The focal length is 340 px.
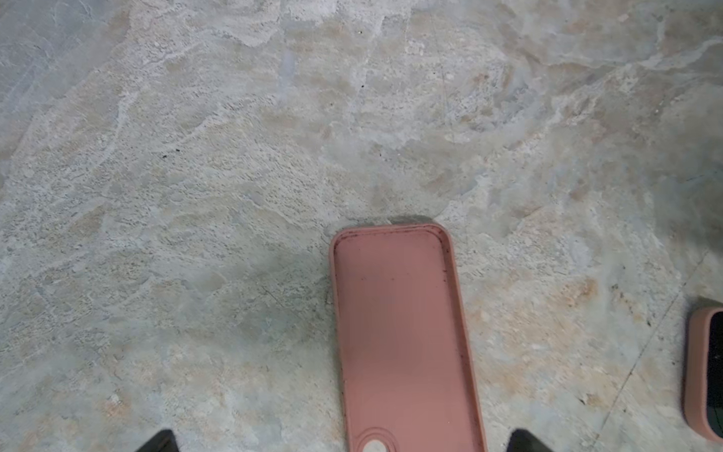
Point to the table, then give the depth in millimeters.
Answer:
(125, 202), 193 millimeters

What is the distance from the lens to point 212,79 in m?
0.22

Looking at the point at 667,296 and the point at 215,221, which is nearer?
the point at 215,221

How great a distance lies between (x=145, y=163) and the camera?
201 mm

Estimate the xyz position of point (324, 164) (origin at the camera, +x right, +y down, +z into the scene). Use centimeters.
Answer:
(-2.4, -3.6, 21.9)

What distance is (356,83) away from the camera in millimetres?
238

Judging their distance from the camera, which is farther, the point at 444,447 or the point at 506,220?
the point at 506,220

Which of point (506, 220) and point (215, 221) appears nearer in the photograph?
point (215, 221)

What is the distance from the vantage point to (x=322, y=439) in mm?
175

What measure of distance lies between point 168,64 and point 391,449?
25.8cm

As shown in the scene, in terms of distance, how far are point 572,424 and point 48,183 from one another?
1.094 ft

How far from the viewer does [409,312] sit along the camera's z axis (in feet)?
0.65

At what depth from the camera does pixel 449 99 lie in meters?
0.24

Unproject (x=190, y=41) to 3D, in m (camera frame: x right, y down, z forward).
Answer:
(-0.115, -0.114, 0.228)

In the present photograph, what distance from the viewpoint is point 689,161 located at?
261 millimetres

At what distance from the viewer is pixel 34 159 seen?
7.54 inches

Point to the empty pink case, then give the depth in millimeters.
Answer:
(403, 361), 191 millimeters

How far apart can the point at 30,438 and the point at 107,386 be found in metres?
0.04

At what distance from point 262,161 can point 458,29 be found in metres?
0.17
